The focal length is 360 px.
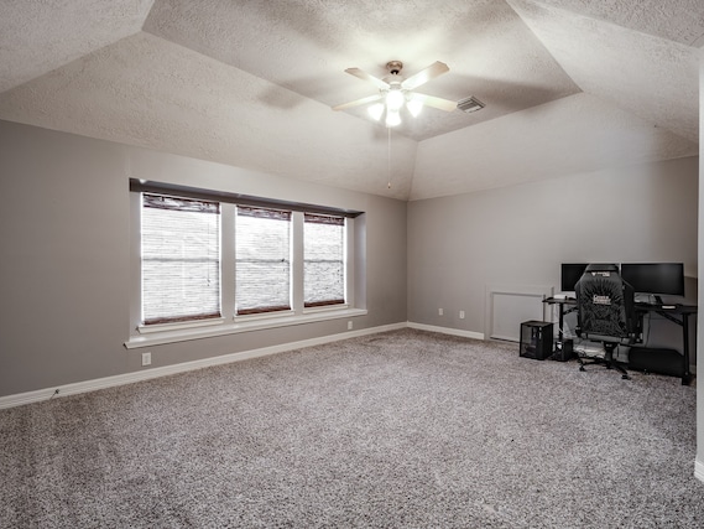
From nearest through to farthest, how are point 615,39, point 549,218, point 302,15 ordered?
point 615,39 → point 302,15 → point 549,218

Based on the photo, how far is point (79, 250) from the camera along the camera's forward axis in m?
3.48

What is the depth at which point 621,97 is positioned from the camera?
3116 mm

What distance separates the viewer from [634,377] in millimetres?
3648

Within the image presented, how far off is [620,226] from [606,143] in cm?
104

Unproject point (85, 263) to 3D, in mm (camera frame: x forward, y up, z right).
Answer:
(3508, 12, -2516)

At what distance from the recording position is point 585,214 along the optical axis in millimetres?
4561

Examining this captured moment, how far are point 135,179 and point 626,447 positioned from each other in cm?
479

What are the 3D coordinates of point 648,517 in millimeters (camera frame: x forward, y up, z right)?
(1626, -1193, 1405)

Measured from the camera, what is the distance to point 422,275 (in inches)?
253

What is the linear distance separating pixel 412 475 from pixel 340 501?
0.45 metres

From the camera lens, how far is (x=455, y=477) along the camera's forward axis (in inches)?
78.2

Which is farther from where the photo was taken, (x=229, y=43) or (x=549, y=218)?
(x=549, y=218)

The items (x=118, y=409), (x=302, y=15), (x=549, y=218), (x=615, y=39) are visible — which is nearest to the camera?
(x=615, y=39)

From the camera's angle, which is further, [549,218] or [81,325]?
[549,218]

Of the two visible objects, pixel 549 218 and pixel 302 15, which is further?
pixel 549 218

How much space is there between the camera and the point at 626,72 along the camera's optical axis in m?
2.50

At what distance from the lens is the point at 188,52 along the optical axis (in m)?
3.00

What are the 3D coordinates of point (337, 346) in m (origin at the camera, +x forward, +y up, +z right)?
(5.22, -1.19, -0.21)

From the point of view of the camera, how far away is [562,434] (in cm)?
247

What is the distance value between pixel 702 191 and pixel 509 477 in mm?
1918

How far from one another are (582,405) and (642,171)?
9.76ft

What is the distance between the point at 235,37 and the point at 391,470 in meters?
3.23
